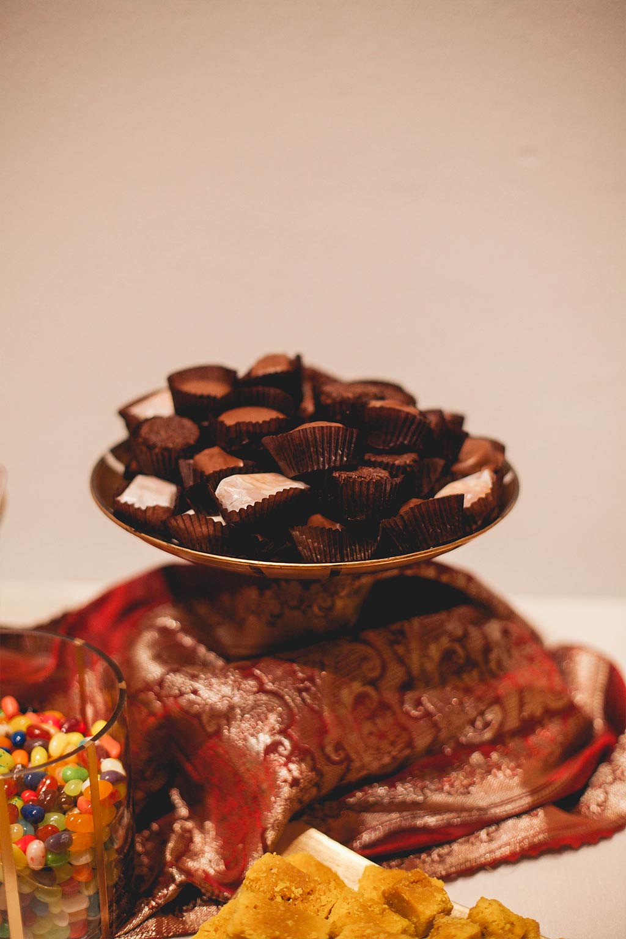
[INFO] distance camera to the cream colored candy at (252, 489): 58.7 centimetres
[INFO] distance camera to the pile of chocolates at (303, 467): 60.1 centimetres
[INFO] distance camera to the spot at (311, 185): 79.3 centimetres
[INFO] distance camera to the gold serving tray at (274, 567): 57.7 centimetres
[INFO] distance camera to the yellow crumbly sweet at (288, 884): 52.5 centimetres
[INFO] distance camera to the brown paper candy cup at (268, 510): 58.6 centimetres
